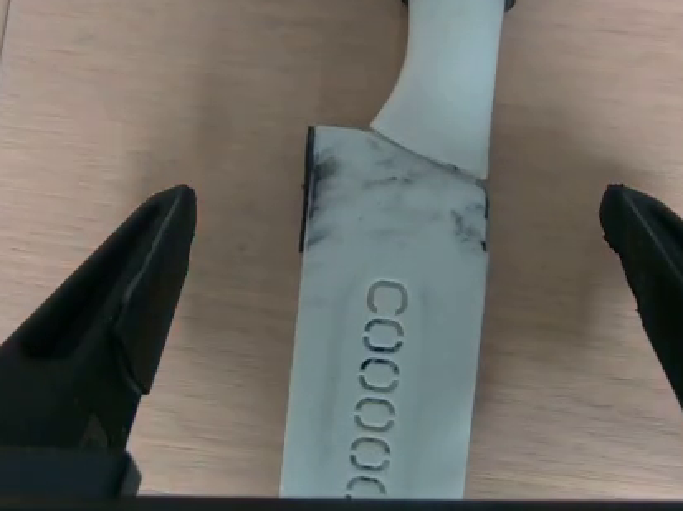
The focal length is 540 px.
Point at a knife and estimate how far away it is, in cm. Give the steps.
Position in the image: (394, 215)
Endpoints: (304, 195), (486, 214)
Size in the image = sqrt((486 - 304)^2 + (214 - 195)^2) = 183 px
True size ≈ 4.0 cm
Distance from the camera = focal length * true size / size in the image = 540 * 4.0 / 183 = 11.8 cm
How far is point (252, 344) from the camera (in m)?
0.143
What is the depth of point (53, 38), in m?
0.145
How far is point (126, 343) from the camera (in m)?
0.086
